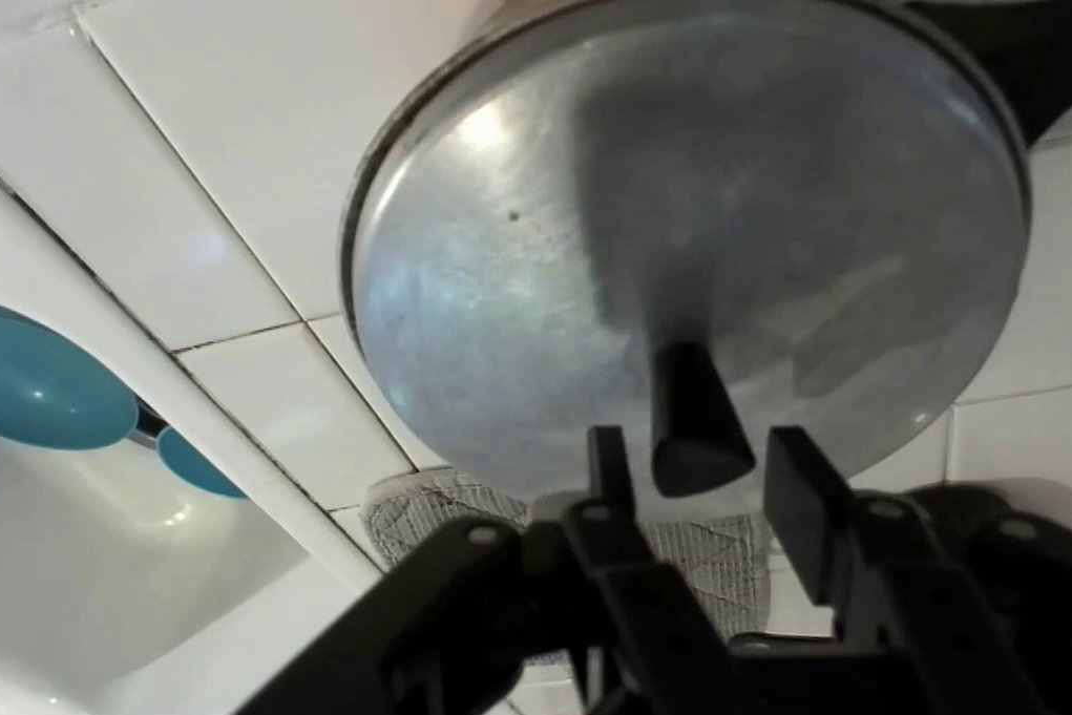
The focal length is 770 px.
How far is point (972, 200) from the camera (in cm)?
16.9
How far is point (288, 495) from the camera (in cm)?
35.2
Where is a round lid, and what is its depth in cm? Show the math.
Location: (504, 294)
Edge pixels: (343, 260), (1025, 260)
Size in the image = 1025 - 343 = 682 px
Physical size ≈ 15.9 cm
Distance from the camera = focal length × physical size / size in the image = 770 × 15.9 / 682 = 18.0 cm
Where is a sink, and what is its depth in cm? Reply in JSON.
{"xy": [44, 555], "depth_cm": 63.7}
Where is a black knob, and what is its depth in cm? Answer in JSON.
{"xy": [695, 420], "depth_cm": 17.3}
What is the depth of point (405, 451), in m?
0.33
